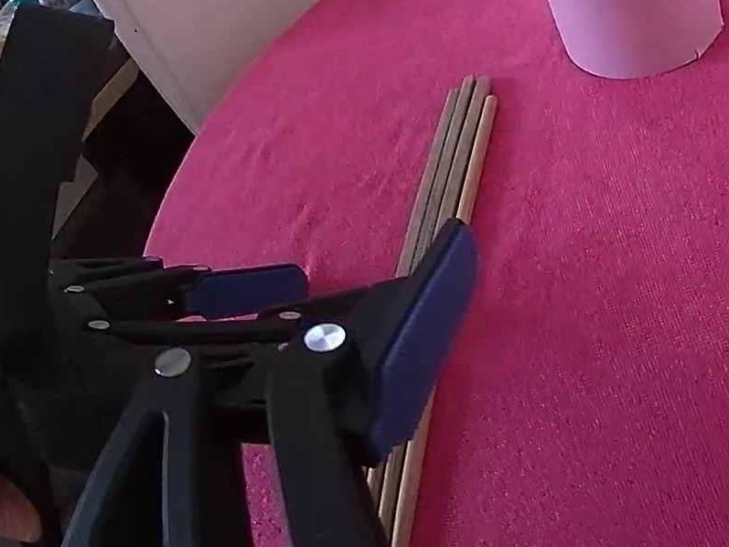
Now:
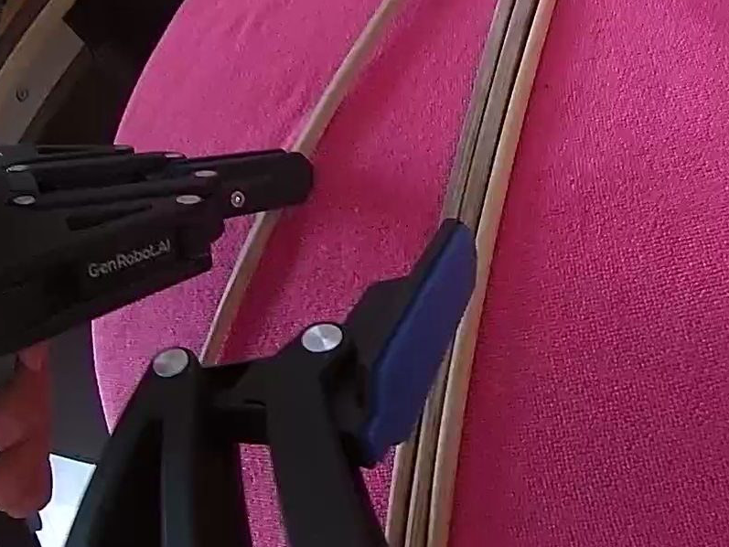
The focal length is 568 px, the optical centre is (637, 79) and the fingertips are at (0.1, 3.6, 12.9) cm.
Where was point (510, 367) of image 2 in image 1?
[490, 413]
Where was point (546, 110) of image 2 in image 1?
[512, 208]
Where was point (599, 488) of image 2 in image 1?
[573, 509]
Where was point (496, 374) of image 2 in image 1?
[480, 422]
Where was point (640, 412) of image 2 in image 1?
[605, 442]
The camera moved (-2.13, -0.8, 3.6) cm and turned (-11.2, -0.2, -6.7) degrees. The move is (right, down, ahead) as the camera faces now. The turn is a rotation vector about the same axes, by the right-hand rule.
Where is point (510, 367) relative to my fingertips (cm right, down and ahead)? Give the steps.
Same point in image 1: (490, 413)
Lens distortion: too large to triangulate
Depth ≈ 13.7 cm
Right of the camera ≈ -3.4 cm
Down from the camera ≈ 7.8 cm
From the fingertips = (right, down, depth) - fingertips = (-3.4, 7.8, 13.7) - (0.1, 3.6, 12.9) = (-3.5, 4.2, 0.8) cm
Would closing now pinch that exact spot? no
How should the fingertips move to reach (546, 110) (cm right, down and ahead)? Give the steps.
Same point in image 1: (512, 208)
Lens distortion: too large to triangulate
Depth ≈ 18.5 cm
Right of the camera = (x - centre x) · depth / focal length = (546 - 637) · 18.5 / 568 = -3.0 cm
Down from the camera = (y - centre y) · depth / focal length = (110 - 79) · 18.5 / 568 = 1.0 cm
From the fingertips = (right, down, depth) - fingertips = (-3.0, 1.0, 18.5) - (0.1, 3.6, 12.9) = (-3.1, -2.6, 5.6) cm
Would closing now pinch that exact spot? no
